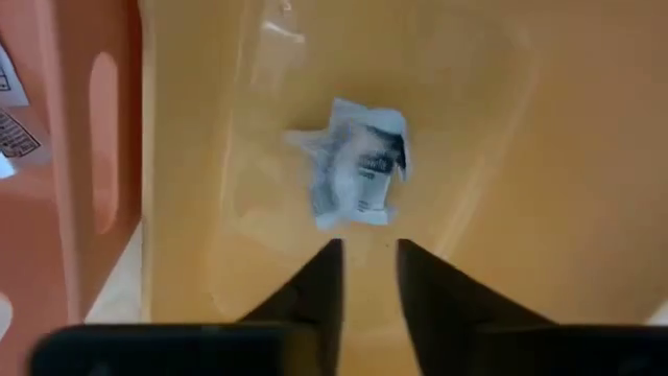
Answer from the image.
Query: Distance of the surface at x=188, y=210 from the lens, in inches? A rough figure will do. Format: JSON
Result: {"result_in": 5}
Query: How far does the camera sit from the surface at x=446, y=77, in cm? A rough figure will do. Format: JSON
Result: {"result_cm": 12}
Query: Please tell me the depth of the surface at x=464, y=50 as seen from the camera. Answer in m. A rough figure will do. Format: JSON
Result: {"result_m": 0.12}
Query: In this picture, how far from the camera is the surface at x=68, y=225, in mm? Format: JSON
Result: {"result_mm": 69}
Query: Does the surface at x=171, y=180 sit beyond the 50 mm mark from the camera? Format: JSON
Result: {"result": true}
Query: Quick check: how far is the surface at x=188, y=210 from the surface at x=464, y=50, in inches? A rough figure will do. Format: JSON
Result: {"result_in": 5}
